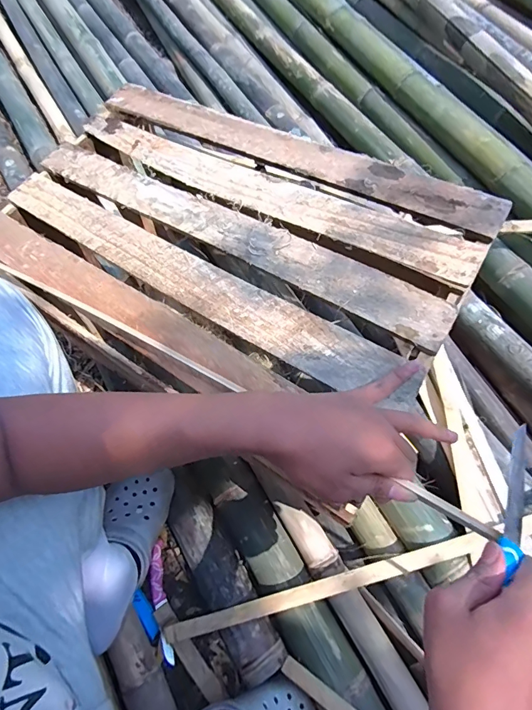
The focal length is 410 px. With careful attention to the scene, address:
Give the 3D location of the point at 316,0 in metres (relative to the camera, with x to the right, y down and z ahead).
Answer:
(0.178, -1.247, 1.406)

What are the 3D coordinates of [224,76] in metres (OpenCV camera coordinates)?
(-0.141, -0.933, 1.336)

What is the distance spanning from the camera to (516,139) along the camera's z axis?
3.972 feet

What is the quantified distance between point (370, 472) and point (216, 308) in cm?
23.2

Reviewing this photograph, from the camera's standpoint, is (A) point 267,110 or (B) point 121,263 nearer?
(B) point 121,263

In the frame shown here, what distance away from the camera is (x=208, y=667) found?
649mm

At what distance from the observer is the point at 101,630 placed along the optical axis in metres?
0.559

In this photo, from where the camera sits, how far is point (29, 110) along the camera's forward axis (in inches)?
49.09

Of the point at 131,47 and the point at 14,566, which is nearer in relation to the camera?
the point at 14,566

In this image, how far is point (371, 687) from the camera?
60.1 cm

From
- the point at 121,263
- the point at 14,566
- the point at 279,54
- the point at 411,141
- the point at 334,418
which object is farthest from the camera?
the point at 279,54

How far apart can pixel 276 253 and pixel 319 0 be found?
146.0cm

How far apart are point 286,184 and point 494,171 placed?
75.4cm

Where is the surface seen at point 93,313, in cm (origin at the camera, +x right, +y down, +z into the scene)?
(-19.9, -4.8, 46.0)

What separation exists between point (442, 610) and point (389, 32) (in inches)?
74.08

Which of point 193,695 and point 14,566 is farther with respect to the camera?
point 193,695

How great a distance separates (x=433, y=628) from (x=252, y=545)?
44.8 cm

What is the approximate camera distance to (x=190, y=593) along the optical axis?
0.706m

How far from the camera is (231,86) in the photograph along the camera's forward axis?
52.20 inches

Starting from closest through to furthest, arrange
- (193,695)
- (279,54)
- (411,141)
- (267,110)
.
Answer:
(193,695) < (411,141) < (267,110) < (279,54)

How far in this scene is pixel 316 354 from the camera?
1.361 feet

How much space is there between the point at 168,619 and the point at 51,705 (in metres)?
0.415

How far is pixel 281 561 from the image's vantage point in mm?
668
